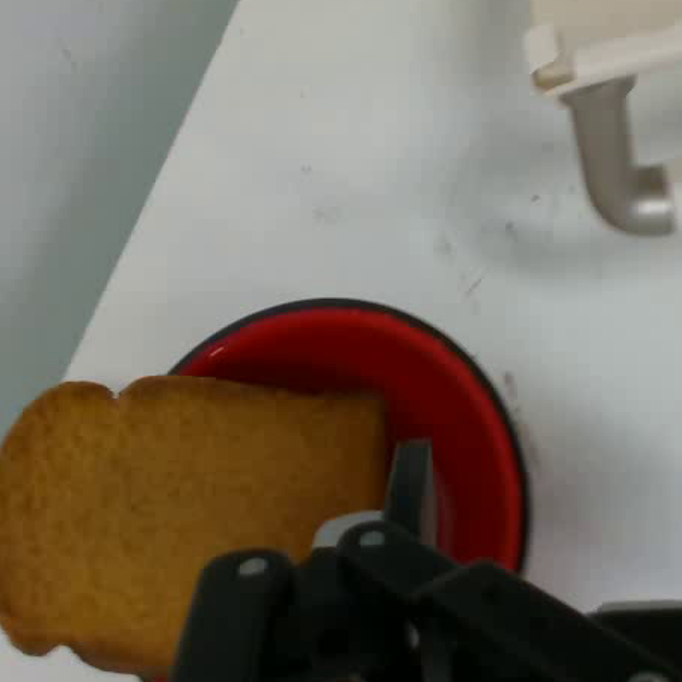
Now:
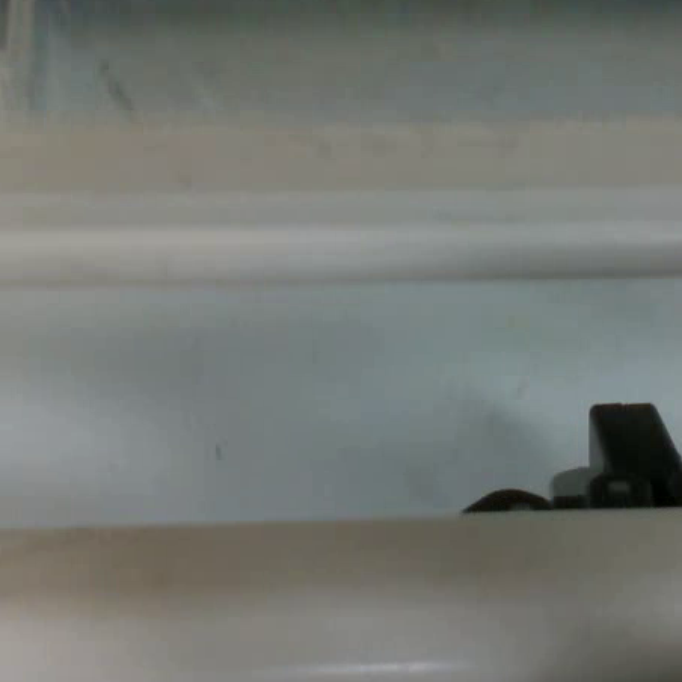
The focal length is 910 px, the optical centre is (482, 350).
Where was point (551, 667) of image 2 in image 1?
out of view
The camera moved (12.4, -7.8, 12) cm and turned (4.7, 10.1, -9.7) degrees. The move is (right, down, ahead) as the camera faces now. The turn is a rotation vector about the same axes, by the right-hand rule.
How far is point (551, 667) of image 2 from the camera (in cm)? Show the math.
In image 1: out of view, so can't triangulate
Estimated depth ≈ 10.6 cm
